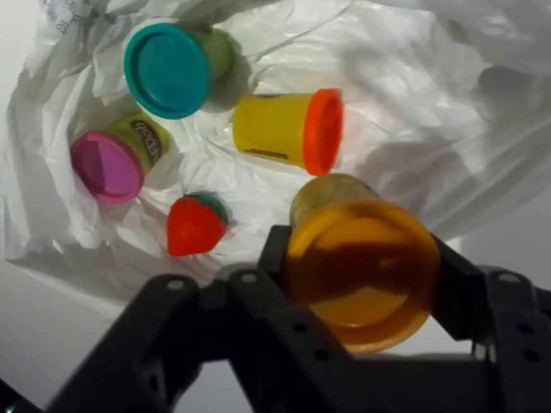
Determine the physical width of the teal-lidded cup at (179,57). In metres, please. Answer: My estimate is 0.051 metres.
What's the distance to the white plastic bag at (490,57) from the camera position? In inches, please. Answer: 9.3 inches, roughly.
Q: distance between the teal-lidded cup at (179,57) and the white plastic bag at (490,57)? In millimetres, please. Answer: Just about 161 millimetres.
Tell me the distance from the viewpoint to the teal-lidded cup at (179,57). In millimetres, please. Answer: It's roughly 246 millimetres from the lens.
